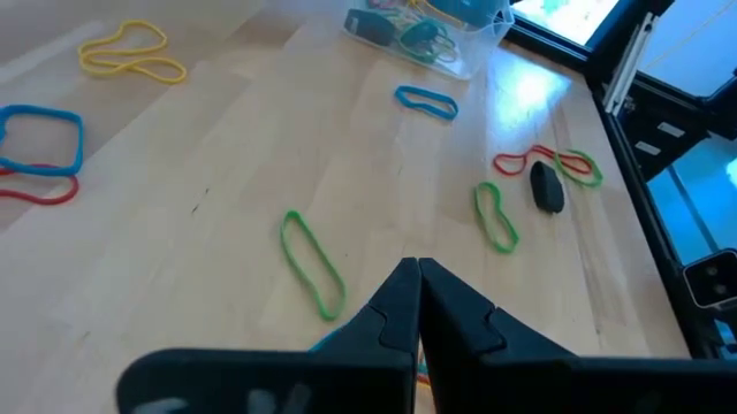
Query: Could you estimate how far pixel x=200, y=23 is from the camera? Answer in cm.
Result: roughly 36.4 cm
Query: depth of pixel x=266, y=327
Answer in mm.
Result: roughly 207 mm
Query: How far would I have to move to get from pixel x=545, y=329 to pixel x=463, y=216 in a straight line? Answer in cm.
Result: roughly 10.4 cm
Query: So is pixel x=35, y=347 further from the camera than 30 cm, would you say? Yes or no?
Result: no
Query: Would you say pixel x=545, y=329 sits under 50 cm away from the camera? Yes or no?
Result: yes
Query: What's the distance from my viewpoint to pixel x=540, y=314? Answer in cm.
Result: roughly 27.5 cm
